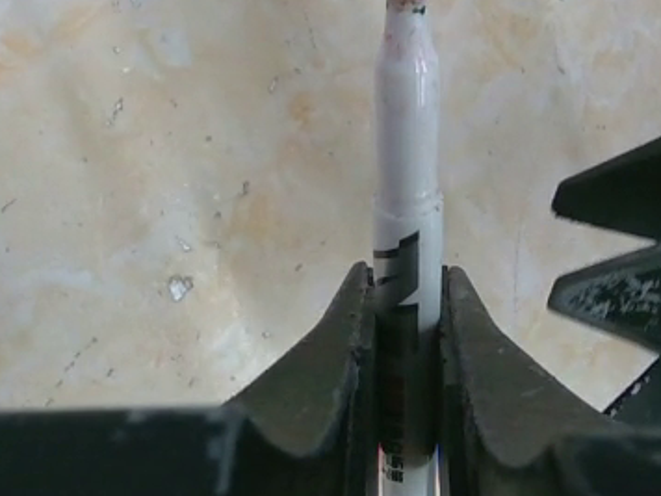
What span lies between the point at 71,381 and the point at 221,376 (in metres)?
0.052

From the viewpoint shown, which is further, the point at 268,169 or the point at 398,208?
the point at 268,169

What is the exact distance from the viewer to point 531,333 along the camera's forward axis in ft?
1.174

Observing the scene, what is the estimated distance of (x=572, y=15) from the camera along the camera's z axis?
37.9 cm

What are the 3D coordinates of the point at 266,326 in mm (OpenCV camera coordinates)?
(-24, 29, 282)

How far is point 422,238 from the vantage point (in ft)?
0.347

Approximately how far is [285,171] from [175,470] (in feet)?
0.837

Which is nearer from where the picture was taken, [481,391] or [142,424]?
[142,424]

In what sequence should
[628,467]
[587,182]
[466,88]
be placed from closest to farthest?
1. [628,467]
2. [587,182]
3. [466,88]

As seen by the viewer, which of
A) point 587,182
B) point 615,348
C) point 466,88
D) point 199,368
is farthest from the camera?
point 615,348

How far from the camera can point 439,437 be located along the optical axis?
5.14 inches

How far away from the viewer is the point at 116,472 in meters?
0.035

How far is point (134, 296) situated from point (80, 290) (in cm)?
1.8

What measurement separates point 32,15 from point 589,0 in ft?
0.953

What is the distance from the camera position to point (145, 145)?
259 millimetres

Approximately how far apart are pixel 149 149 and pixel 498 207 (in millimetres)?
170

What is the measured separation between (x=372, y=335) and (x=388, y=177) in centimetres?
2.5

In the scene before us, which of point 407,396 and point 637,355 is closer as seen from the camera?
point 407,396

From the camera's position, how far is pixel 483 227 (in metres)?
0.342

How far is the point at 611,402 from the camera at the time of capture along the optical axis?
39.1 cm

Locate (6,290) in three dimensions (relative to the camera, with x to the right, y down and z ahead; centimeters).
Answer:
(-9.9, 1.3, 23.6)

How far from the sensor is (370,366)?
0.102 metres

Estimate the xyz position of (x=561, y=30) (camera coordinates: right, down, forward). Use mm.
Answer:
(125, -117, 374)
